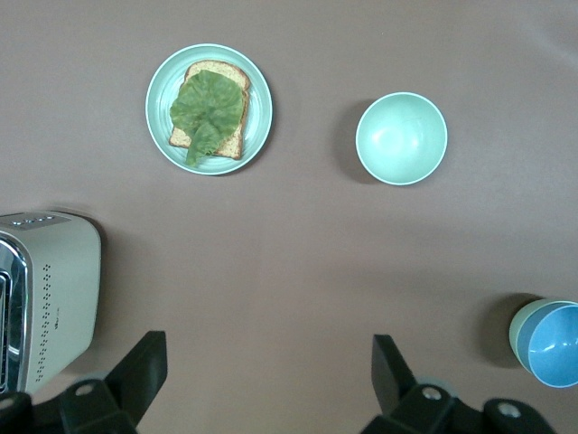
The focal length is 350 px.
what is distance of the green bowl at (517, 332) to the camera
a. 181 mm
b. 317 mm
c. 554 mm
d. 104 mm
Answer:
c
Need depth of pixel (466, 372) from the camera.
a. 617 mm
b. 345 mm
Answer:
a
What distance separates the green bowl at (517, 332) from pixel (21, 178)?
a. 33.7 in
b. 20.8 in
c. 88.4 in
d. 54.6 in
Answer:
a
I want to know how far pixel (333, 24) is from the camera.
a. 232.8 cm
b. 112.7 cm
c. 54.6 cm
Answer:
c
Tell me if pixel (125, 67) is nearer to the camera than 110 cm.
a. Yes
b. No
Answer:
a
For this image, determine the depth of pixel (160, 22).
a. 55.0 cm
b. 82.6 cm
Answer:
a
